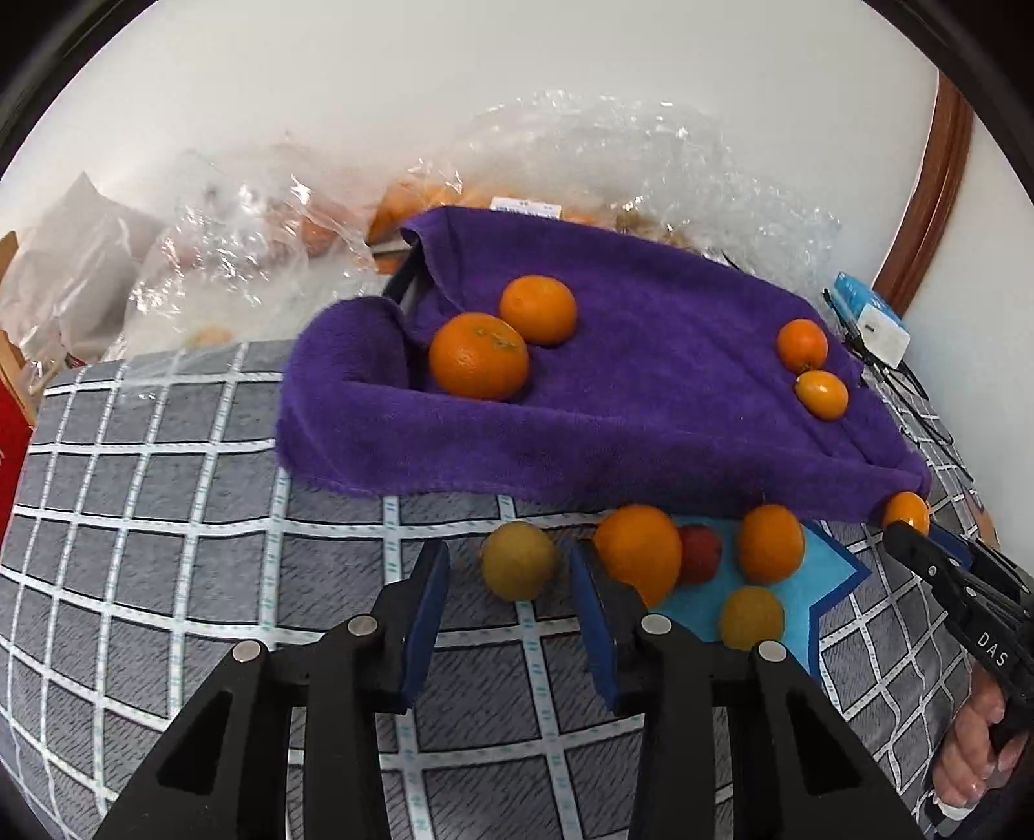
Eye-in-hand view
Does the yellowish fruit @ (518, 555) surpass 0.93 centimetres in width? Answer yes or no. Answer: Yes.
I'm wondering how far the purple towel @ (669, 404) is from the large round orange @ (479, 357). Answer: Approximately 10.0 centimetres.
depth from camera for the purple towel Answer: Approximately 18.8 centimetres.
